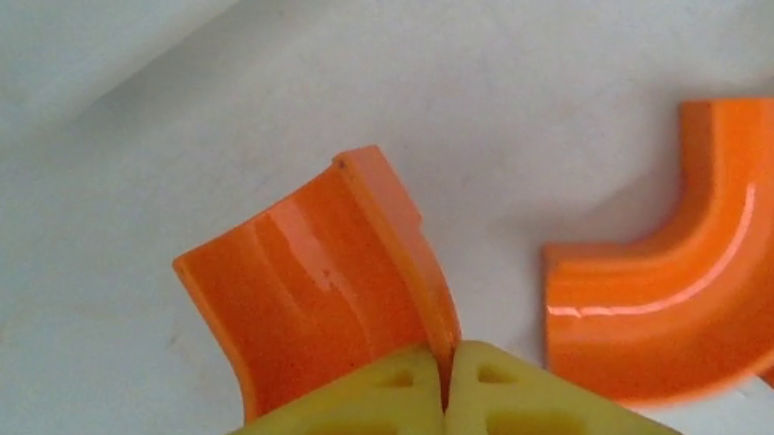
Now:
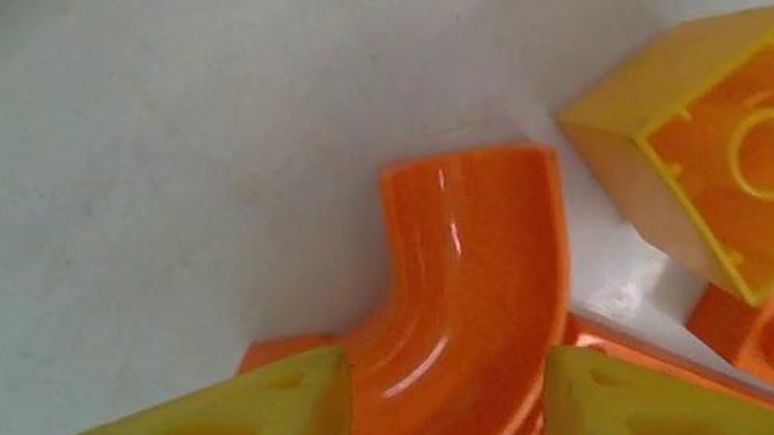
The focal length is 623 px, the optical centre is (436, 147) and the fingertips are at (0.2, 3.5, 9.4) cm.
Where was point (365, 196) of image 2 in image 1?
[665, 128]
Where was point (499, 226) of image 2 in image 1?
out of view
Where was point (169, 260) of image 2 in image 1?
[490, 158]
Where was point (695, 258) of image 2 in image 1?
out of view
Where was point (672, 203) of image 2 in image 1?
out of view
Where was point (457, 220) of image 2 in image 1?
[758, 156]
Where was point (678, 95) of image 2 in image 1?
out of view
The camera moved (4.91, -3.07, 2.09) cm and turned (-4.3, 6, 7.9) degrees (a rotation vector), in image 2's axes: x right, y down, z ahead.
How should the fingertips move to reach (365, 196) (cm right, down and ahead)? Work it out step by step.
Same point in image 1: (665, 128)
Lens distortion: small
Without the rotation = (665, 128) rotated by (4.3, -6, -7.9) degrees = (587, 56)
Parallax in x = 587 − 365 = 222 px
Pixels from centre = 587 − 436 = 151 px
Depth = (focal length × move right − pixels from centre × move ahead) ÷ parallax = (623 × 4.91 − 151 × 2.09) ÷ 222 = (3058.93 − 315.59) ÷ 222 = 2743.34 ÷ 222 = 12.4 cm
Right of the camera = (x − centre x) × depth ÷ focal length = (365 − 436) × 12.4 ÷ 623 = -1.4 cm
Down from the camera = (y − centre y) × depth ÷ focal length = (196 − 147) × 12.4 ÷ 623 = 1.0 cm
From the fingertips = (right, down, depth) − fingertips = (-1.4, 1.0, 12.4) − (0.2, 3.5, 9.4) = (-1.6, -2.5, 3.0) cm
Between the fingers? no
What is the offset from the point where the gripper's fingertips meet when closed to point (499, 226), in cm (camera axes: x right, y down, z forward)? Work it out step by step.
Same point in image 1: out of view, so can't triangulate
Depth by eye ≈ 11.5 cm
Right of the camera = (x − centre x) × depth ÷ focal length = (499 − 436) × 11.5 ÷ 623 = 1.2 cm
Down from the camera = (y − centre y) × depth ÷ focal length = (226 − 147) × 11.5 ÷ 623 = 1.5 cm
From the fingertips = (right, down, depth) − fingertips = (1.2, 1.5, 11.5) − (0.2, 3.5, 9.4) = (1.0, -2.0, 2.1) cm
Between the fingers? no
